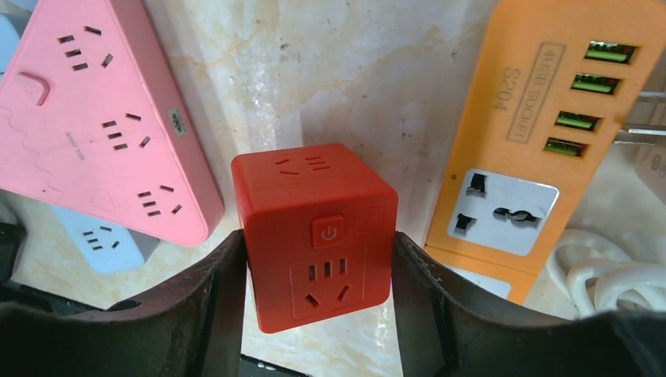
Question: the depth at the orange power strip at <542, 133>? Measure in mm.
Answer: 118 mm

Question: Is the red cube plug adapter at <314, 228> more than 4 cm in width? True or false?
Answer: true

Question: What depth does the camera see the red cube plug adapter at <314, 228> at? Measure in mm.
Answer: 122 mm

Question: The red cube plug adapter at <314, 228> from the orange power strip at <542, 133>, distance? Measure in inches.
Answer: 3.4 in

